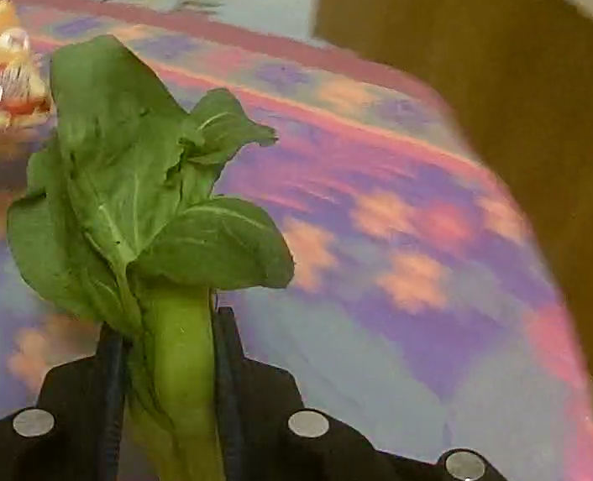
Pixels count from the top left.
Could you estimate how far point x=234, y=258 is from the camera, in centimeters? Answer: 10.4 cm
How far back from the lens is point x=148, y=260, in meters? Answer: 0.098 m
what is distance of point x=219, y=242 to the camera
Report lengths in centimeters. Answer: 10.2 cm
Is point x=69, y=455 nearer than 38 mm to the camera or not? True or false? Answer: False
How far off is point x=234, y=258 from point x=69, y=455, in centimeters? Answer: 5.0 cm
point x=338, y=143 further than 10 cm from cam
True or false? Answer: True
